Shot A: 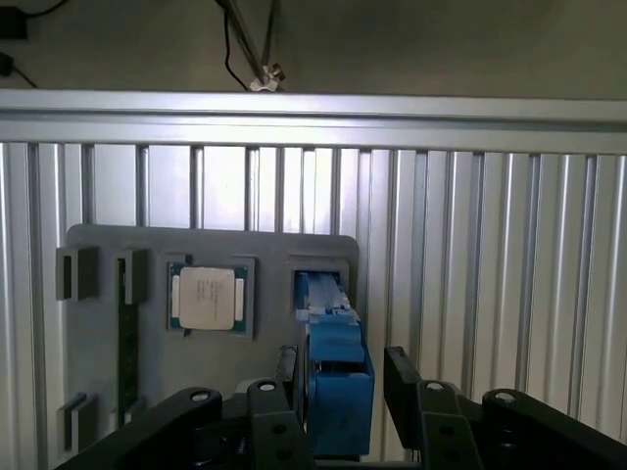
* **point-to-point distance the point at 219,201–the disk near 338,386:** 188 millimeters.
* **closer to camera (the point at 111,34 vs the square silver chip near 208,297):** The square silver chip near 208,297.
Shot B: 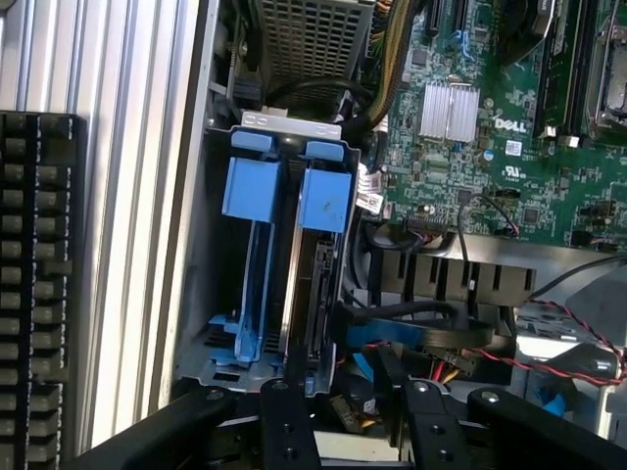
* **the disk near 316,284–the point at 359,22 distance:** 124 millimeters.
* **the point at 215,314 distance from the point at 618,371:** 210 millimeters.
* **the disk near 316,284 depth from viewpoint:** 180 millimeters.
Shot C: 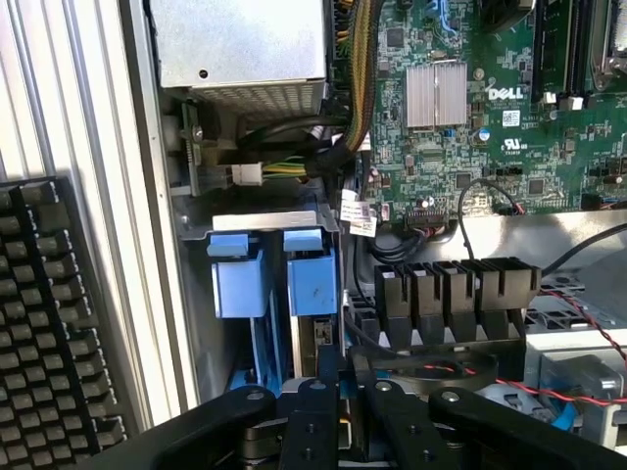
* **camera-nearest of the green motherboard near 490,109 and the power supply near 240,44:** The power supply.
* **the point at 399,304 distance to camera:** 243 millimeters.
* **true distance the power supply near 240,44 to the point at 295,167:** 93 millimeters.
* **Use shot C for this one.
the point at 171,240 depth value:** 155 millimeters.
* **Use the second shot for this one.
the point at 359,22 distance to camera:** 178 millimeters.
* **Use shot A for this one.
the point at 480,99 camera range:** 267 millimeters.
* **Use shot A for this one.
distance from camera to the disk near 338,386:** 114 millimeters.
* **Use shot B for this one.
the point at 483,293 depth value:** 242 millimeters.
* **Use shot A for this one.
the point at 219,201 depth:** 273 millimeters.
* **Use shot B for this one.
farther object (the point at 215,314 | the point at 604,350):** The point at 215,314.
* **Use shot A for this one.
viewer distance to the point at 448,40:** 1075 millimeters.
